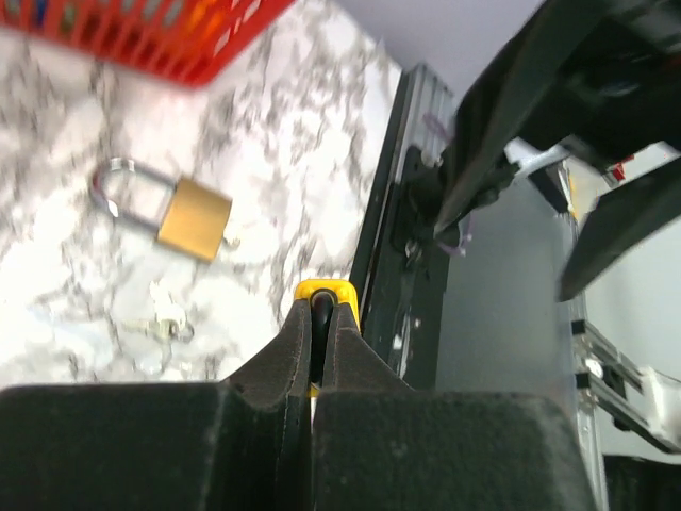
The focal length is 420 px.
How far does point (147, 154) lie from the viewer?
363 mm

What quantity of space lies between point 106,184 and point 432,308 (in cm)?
39.9

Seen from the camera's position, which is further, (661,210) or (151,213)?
(151,213)

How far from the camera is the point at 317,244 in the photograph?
46.1 centimetres

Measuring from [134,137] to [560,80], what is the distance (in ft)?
1.082

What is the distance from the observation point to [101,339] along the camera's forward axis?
0.298 metres

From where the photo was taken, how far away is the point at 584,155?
9.45 inches

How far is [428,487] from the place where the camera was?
2.9 cm

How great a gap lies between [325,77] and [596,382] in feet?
2.329

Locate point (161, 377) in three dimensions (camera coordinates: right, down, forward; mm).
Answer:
(-139, 89, 317)

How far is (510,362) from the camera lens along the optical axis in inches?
25.16

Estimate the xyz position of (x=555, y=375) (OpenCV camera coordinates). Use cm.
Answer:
(37.0, 19.9, 72.0)

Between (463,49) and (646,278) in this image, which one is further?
(646,278)

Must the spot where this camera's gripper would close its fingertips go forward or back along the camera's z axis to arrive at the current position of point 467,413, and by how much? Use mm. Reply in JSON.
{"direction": "back", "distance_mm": 117}

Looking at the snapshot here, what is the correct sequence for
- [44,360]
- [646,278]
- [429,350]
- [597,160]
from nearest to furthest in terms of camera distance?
1. [597,160]
2. [44,360]
3. [429,350]
4. [646,278]

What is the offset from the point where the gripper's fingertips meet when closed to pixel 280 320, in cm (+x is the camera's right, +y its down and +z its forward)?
(-5.4, 3.9, 25.1)

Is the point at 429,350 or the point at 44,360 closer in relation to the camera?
the point at 44,360

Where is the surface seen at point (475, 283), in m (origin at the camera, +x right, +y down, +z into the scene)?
(0.203, 0.036, 0.643)

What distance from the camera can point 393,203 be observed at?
566 mm

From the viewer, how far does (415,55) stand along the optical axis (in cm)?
73.2

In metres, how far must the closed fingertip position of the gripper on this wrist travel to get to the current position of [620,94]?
0.180

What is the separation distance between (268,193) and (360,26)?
428 mm

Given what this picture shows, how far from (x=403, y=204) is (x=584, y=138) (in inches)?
13.67

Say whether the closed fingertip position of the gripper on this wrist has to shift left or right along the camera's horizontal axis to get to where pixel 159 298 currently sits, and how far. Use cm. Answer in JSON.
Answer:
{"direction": "left", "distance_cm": 14.2}

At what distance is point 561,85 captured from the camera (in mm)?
203

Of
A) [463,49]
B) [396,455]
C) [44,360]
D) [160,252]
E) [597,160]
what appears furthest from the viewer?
[463,49]

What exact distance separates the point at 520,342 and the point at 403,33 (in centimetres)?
55.2
